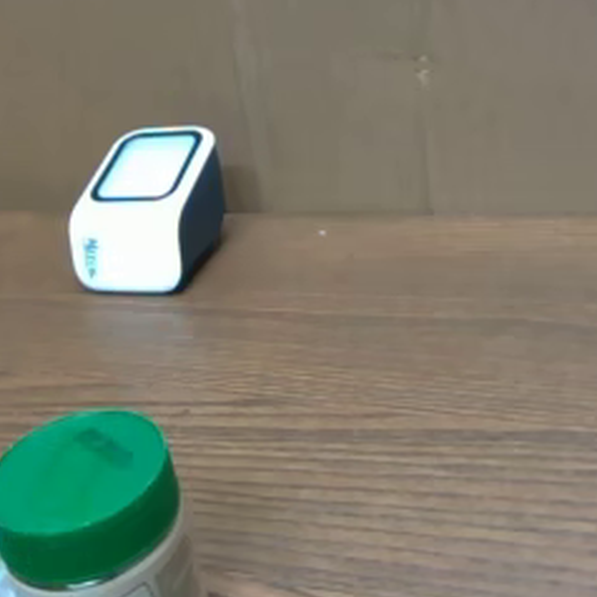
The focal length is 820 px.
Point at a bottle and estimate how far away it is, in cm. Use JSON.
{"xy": [86, 510], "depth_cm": 26.4}
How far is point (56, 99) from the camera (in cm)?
74.6
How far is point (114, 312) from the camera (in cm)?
57.8
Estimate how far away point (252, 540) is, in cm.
35.5
